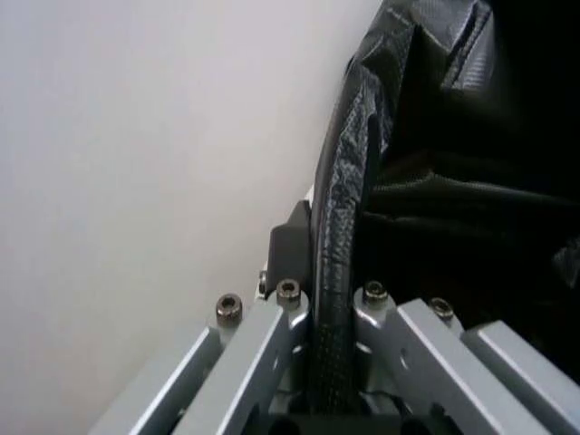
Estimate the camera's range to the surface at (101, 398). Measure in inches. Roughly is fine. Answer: 18
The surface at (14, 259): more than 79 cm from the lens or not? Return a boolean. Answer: False
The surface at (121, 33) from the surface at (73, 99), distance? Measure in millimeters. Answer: 76
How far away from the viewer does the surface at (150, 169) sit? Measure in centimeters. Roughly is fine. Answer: 36
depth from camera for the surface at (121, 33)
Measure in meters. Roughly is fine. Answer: 0.31
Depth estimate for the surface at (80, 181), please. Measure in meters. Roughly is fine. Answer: 0.34
